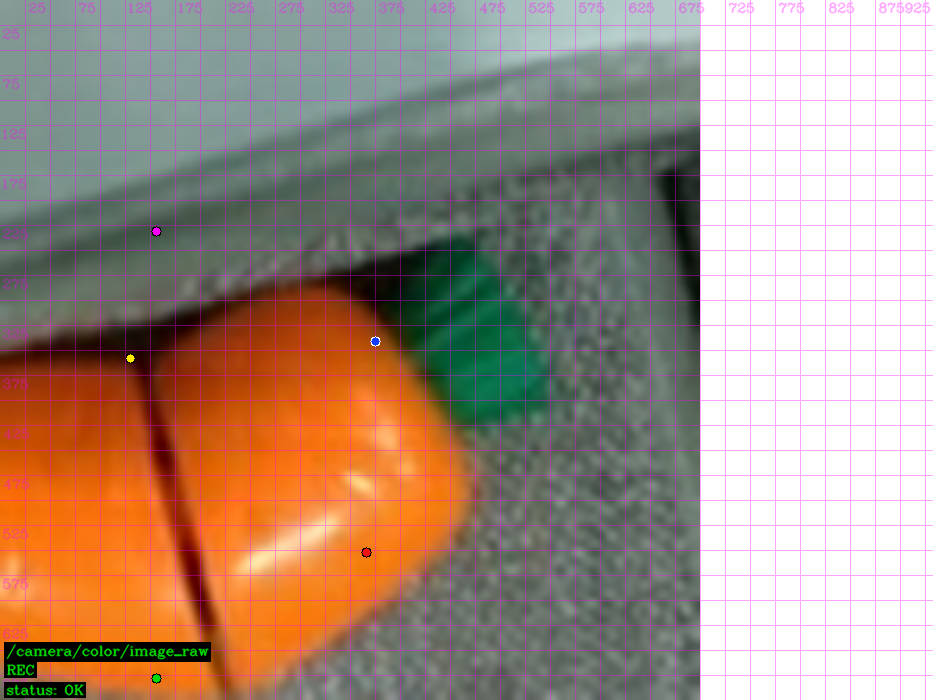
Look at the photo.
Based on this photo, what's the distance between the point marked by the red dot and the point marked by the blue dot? 2.1 cm
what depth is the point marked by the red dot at 12.5 cm
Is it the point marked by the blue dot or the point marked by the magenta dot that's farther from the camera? The point marked by the blue dot
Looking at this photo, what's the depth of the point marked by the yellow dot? 13.3 cm
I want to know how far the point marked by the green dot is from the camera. 12.6 cm
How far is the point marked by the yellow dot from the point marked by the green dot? 3.2 cm
